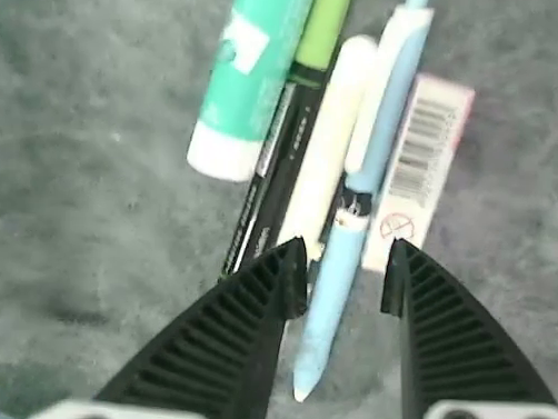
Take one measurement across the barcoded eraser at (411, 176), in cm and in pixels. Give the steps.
Real size ≈ 1.7 cm
Opposite edges: (388, 168), (442, 187)
Size in the image = √((442 - 388)² + (187 - 168)²) = 57 px
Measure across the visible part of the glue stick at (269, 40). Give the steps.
Real size ≈ 1.9 cm
Opposite edges: (226, 25), (295, 49)
Size in the image = √((295 - 226)² + (49 - 25)²) = 73 px
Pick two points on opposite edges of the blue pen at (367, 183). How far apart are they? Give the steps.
Real size ≈ 1.1 cm
Opposite edges: (346, 177), (379, 187)
Size in the image = √((379 - 346)² + (187 - 177)²) = 34 px
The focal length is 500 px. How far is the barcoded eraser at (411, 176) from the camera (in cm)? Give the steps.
Distance = focal length × real size / size in the image = 500 × 1.7 / 57 = 14.9 cm
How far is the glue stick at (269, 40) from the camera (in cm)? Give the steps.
Distance = focal length × real size / size in the image = 500 × 1.9 / 73 = 13.0 cm
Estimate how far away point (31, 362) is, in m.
0.176
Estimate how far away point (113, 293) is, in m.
0.169
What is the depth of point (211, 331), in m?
0.096
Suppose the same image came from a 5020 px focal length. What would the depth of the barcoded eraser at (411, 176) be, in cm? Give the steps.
Distance = focal length × real size / size in the image = 5020 × 1.7 / 57 = 149.7 cm
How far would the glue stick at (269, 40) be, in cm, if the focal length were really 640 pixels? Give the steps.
Distance = focal length × real size / size in the image = 640 × 1.9 / 73 = 16.7 cm
